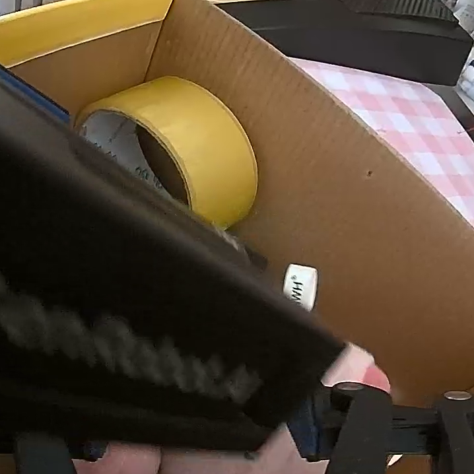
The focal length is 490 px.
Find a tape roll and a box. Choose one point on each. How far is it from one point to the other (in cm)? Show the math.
Tape roll: pixel (196, 131), depth ≈ 20.4 cm
Box: pixel (412, 286), depth ≈ 19.4 cm
Offset across the image ≈ 11.2 cm
Depth offset = 20.4 - 19.4 = 1.0 cm
Distance = √(offset across the image² + depth offset²) = √(11.2² + 1.0²) = 11.2 cm
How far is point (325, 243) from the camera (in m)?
0.219
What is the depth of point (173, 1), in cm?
21.1
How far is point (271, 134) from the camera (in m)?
0.213
